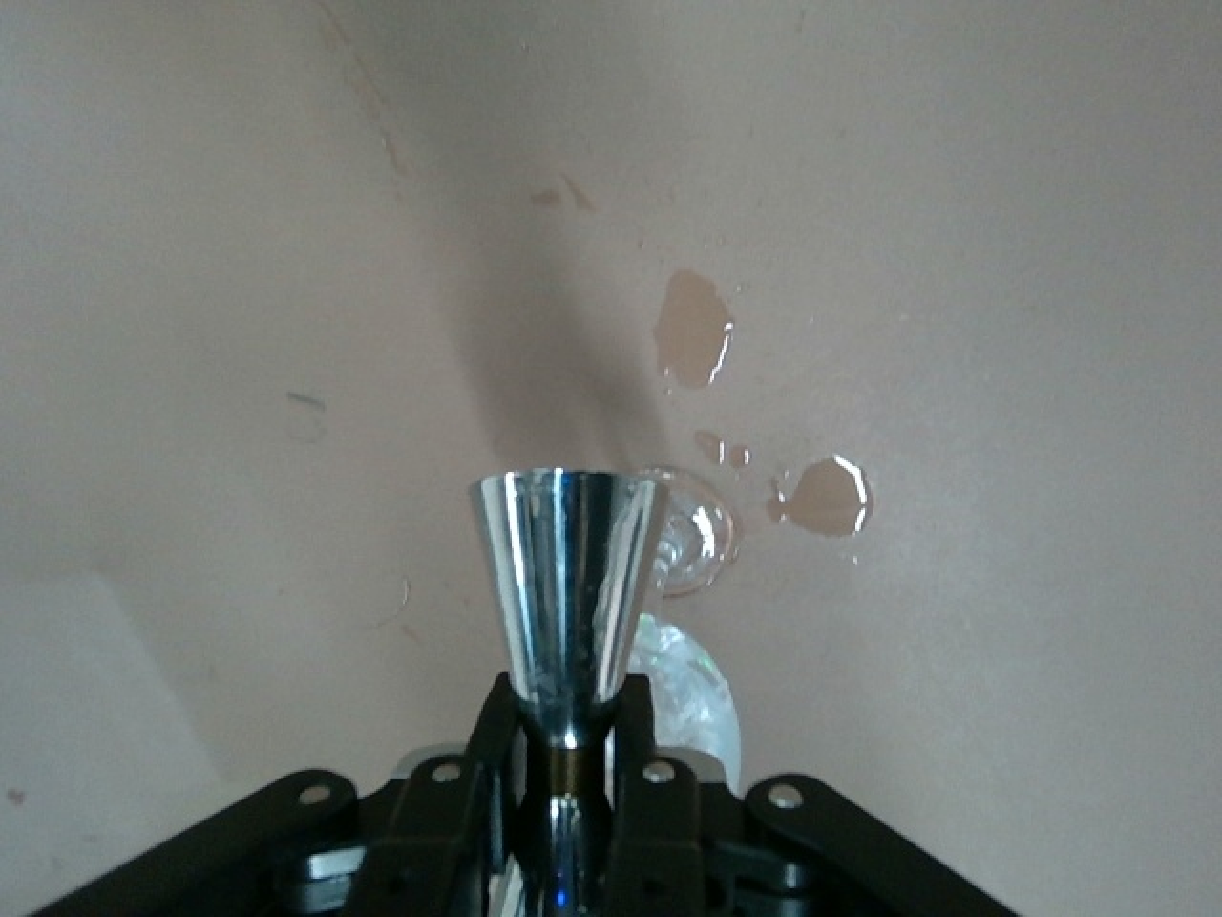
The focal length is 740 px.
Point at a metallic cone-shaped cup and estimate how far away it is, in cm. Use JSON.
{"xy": [569, 535], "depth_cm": 12.8}
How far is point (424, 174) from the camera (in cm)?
31.2
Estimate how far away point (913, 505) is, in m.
0.34
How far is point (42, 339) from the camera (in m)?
0.37
